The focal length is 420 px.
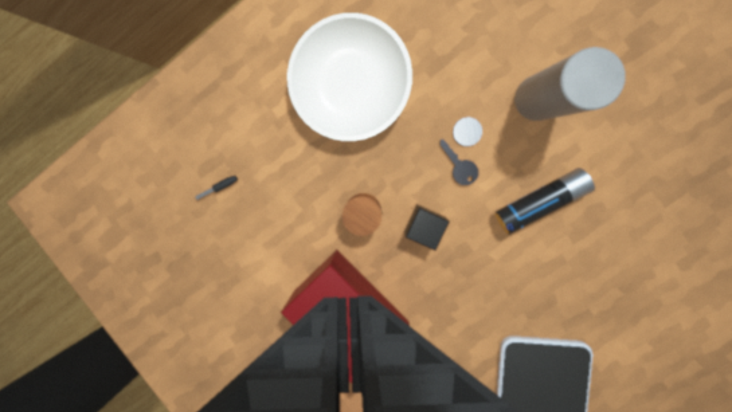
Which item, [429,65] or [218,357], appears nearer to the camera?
[429,65]

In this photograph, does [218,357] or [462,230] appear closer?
[462,230]

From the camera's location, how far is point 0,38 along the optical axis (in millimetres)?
964

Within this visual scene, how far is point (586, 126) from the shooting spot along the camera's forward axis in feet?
1.08

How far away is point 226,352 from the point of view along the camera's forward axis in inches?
14.36

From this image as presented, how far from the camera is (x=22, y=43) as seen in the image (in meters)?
0.96

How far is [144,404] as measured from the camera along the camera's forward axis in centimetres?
107.4

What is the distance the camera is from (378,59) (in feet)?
1.06

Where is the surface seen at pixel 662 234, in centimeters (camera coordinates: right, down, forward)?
(23.0, 2.1, 33.8)

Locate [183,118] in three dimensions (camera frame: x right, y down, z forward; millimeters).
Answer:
(-154, -74, 340)

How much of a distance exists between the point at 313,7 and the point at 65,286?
1.09 metres

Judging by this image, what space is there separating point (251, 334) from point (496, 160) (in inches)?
9.96

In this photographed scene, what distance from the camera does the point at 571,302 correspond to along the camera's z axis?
1.142 feet

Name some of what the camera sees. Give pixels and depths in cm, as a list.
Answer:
- cylinder (361,214): 31.7 cm
- bowl (349,77): 32.7 cm
- key (461,167): 33.3 cm
- battery (544,200): 31.8 cm
- block (426,227): 31.9 cm
- coin (468,132): 33.1 cm

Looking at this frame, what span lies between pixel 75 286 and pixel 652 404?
501 mm

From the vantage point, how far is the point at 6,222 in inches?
40.33

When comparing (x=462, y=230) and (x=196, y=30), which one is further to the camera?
(x=196, y=30)

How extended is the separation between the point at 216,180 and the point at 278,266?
0.09m
